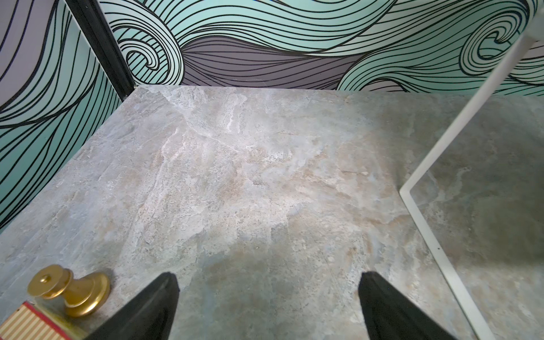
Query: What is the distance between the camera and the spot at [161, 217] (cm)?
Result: 20.2
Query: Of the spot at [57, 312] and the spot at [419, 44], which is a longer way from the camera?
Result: spot at [419, 44]
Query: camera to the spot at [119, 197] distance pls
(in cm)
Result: 21.6
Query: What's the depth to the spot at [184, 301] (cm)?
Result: 15.5
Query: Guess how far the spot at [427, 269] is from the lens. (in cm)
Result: 17.4
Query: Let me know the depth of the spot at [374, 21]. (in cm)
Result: 33.7
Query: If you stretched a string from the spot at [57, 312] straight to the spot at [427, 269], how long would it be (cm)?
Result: 30.5
